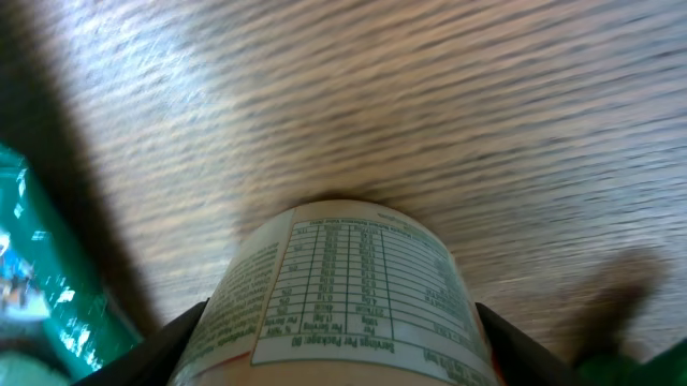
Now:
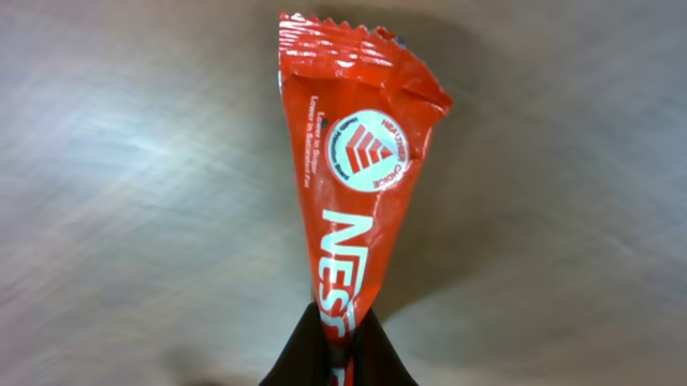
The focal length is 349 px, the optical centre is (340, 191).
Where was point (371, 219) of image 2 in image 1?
out of view
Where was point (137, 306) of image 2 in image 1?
[659, 221]
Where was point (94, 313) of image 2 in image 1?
[594, 219]
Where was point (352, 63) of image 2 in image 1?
out of view
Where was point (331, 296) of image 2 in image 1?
moved
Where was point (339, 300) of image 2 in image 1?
moved
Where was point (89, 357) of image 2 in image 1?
[528, 265]
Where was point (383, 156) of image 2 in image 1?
out of view
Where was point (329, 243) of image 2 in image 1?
out of view
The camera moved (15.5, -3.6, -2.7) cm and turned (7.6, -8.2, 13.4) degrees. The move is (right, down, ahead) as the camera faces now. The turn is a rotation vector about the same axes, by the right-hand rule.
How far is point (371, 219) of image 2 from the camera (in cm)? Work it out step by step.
Match in image 1: out of view, so can't triangulate
Depth by eye ~ 6.7 cm
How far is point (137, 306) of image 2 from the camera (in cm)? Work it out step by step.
Match in image 1: (659, 221)
Lens distortion: small
Corrected for the turn = (659, 221) rotated by (-7.6, 8.2, -13.4) degrees = (771, 182)
Parallax in x = 771 - 137 = 634 px
Pixels from centre = 771 - 340 = 431 px
Depth = (focal length * move right - pixels from centre * move ahead) / parallax = (349 * 15.5 - 431 * (-2.7)) / 634 = (5409.5 - (-1163.7)) / 634 = 6573.2 / 634 = 10.4 cm
